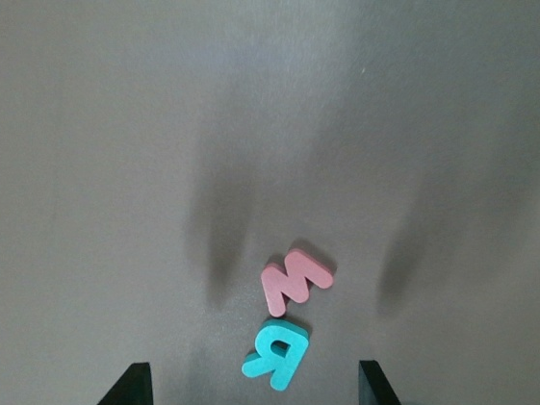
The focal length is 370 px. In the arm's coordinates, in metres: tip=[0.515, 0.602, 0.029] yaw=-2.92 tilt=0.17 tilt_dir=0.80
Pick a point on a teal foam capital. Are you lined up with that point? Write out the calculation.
Teal foam capital: pixel (277, 354)
Where the gripper would land: (265, 341)
Offset right in the image ≈ 0.006 m
Offset up in the image ≈ -0.007 m
Image right, in the arm's axes = (cos(yaw), sin(yaw)) = (cos(-2.92), sin(-2.92)) = (-0.976, -0.220)
Image up, in the arm's axes = (-sin(yaw), cos(yaw)) = (0.220, -0.976)
Move = offset right * image right + offset up * image up = 0.006 * (-0.976, -0.220) + (-0.007) * (0.220, -0.976) = (-0.007, 0.006) m
Goal = tip + move = (0.515, 0.602) + (-0.007, 0.006) = (0.508, 0.608) m
Distance to move = sqrt((-0.007)^2 + 0.006^2) = 0.009 m
Lined up (within 0.02 m)? 0.009 < 0.02, so yes
